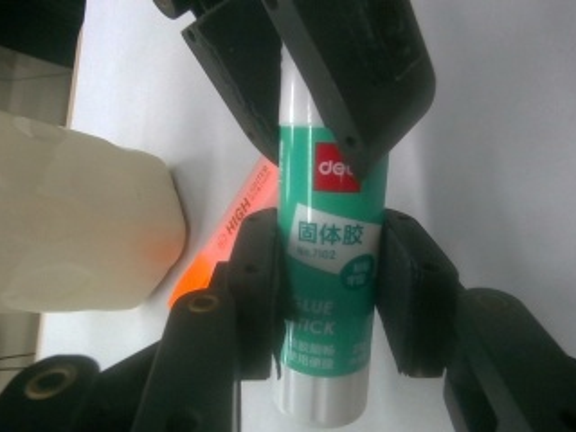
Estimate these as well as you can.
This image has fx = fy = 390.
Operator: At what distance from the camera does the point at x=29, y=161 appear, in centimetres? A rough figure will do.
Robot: 18 centimetres.
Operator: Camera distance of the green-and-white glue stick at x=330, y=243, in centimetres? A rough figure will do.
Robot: 8 centimetres.
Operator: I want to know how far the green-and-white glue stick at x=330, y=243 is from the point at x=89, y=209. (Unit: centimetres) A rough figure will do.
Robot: 15 centimetres.
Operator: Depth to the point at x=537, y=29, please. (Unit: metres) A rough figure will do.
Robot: 0.12 metres.
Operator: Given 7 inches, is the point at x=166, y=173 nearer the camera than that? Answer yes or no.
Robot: No.
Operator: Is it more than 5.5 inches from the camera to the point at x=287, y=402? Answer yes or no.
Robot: No.
